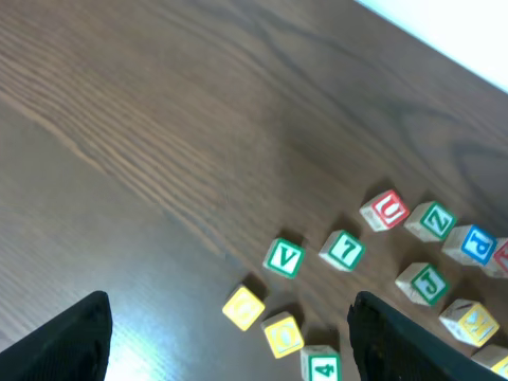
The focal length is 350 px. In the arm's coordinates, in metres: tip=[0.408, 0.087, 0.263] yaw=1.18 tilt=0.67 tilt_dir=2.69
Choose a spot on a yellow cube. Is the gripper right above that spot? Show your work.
Yellow cube: pixel (242, 308)
Where the gripper would land: (214, 276)
Offset right in the picture ≈ 0.027 m
Offset up in the picture ≈ -0.029 m
Picture right, in the arm's axes = (cos(yaw), sin(yaw)) = (cos(1.18), sin(1.18)) = (0.381, 0.925)
Picture up, in the arm's axes = (-sin(yaw), cos(yaw)) = (-0.925, 0.381)
Move = offset right × picture right + offset up × picture up = 0.027 × (0.381, 0.925) + (-0.029) × (-0.925, 0.381) = (0.037, 0.014) m
Target = tip + move = (0.408, 0.087) + (0.037, 0.014) = (0.445, 0.101) m
Length of the move = √(0.037² + 0.014²) = 0.040 m
Lined up (within 0.02 m)? 0.040 ≥ 0.02, so no
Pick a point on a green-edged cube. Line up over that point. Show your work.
Green-edged cube: pixel (285, 255)
Where the gripper would land: (214, 276)
Offset right in the picture ≈ 0.068 m
Offset up in the picture ≈ 0.021 m
Picture right, in the arm's axes = (cos(yaw), sin(yaw)) = (cos(1.18), sin(1.18)) = (0.381, 0.925)
Picture up, in the arm's axes = (-sin(yaw), cos(yaw)) = (-0.925, 0.381)
Move = offset right × picture right + offset up × picture up = 0.068 × (0.381, 0.925) + 0.021 × (-0.925, 0.381) = (0.006, 0.071) m
Target = tip + move = (0.408, 0.087) + (0.006, 0.071) = (0.414, 0.158) m
Length of the move = √(0.006² + 0.071²) = 0.071 m
Already lined up (within 0.02 m)? 0.071 ≥ 0.02, so no
